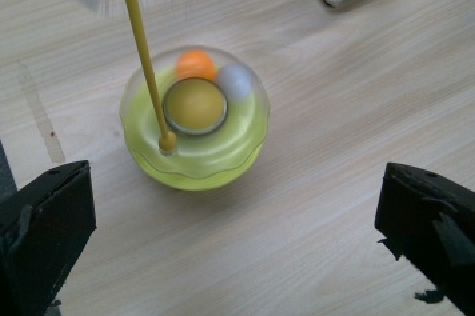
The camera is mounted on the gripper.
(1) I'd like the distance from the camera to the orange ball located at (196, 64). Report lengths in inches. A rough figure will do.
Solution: 7
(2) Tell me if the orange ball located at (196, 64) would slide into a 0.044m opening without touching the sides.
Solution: Yes
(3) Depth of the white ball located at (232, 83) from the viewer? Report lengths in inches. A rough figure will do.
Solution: 7
